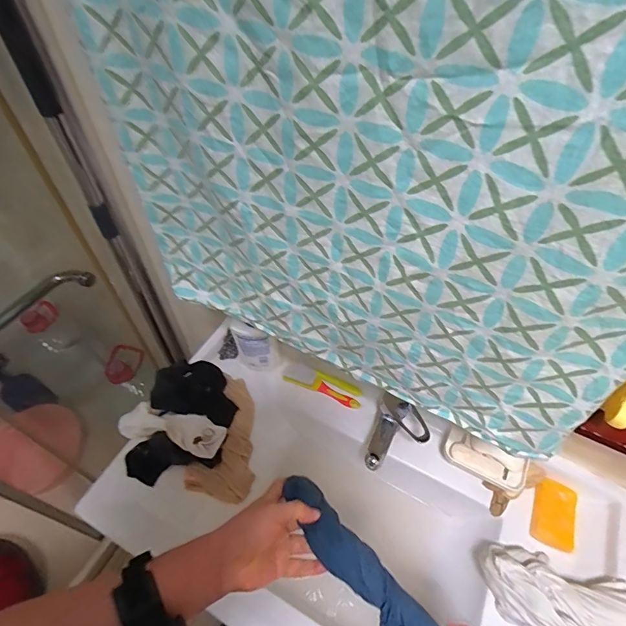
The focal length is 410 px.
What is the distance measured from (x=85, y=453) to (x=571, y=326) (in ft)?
6.275

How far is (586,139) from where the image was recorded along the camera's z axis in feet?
0.763

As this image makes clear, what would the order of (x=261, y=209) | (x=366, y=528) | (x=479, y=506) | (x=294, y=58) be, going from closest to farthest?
(x=294, y=58) < (x=261, y=209) < (x=479, y=506) < (x=366, y=528)

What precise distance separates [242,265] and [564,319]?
34.4 centimetres

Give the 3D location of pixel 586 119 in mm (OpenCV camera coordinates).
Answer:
(154, -109, 229)

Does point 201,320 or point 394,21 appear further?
point 201,320

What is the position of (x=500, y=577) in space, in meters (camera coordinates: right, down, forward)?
(0.276, 0.390, 0.601)

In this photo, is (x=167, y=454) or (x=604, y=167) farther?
(x=167, y=454)

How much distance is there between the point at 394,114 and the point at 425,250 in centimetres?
11.2

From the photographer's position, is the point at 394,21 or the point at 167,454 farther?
the point at 167,454

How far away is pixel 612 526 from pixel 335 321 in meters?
0.589

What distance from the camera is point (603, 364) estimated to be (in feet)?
1.115

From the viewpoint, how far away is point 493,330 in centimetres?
36.2

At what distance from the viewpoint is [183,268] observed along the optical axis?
0.563 metres

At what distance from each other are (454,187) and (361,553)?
1.316ft

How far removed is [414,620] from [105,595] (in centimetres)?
30.7

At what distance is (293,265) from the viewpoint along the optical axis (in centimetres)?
45.6

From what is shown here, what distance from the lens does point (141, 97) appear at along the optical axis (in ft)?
1.289

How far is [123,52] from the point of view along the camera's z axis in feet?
1.176

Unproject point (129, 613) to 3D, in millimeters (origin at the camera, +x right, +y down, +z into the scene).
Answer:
(-169, 276, 374)

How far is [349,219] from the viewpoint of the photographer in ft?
1.232

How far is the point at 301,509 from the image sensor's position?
0.474 m

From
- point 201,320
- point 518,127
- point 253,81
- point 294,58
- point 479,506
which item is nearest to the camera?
point 518,127
